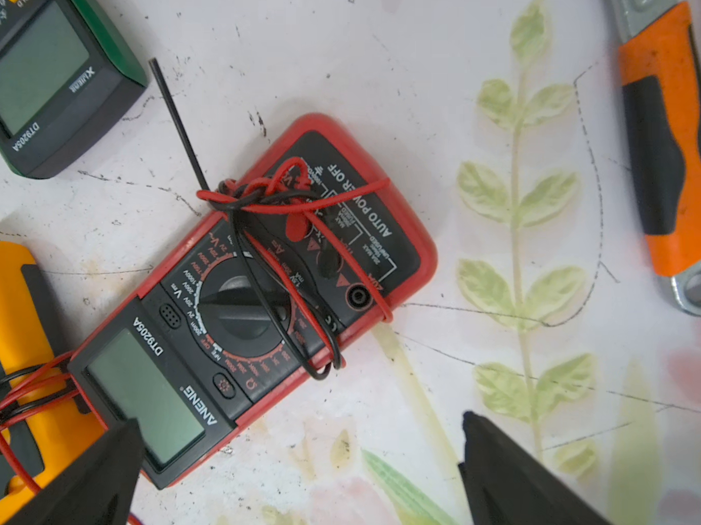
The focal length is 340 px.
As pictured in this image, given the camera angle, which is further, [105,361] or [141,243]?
[141,243]

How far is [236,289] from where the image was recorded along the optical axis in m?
0.151

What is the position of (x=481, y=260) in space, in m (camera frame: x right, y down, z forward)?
(0.062, -0.002, 0.183)

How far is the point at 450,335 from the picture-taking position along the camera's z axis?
0.189 meters

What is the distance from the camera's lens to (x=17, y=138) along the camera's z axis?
150 millimetres

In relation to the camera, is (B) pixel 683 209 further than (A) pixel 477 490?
Yes

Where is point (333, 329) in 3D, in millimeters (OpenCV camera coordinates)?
(-9, 27, 152)

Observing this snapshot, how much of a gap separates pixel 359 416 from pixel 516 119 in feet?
0.525

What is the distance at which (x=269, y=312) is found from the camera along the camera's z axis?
0.466ft

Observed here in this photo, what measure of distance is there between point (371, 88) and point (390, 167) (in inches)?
1.48

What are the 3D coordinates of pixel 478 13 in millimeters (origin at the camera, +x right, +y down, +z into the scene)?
(58, -109, 167)

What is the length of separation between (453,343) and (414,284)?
55 millimetres

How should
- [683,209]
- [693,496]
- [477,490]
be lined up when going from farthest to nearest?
1. [693,496]
2. [683,209]
3. [477,490]

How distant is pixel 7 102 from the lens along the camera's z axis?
0.491ft

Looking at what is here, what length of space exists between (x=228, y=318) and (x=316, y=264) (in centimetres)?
4.5

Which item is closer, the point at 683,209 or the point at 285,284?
the point at 285,284

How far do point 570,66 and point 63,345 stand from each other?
0.978 feet

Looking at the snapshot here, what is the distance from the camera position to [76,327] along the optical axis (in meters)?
0.193

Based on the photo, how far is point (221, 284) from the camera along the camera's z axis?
0.498ft

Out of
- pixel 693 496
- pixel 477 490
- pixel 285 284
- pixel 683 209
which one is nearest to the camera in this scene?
pixel 477 490

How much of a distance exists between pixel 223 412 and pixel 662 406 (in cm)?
20.7

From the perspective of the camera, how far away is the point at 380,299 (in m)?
0.143

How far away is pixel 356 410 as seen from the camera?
0.642ft
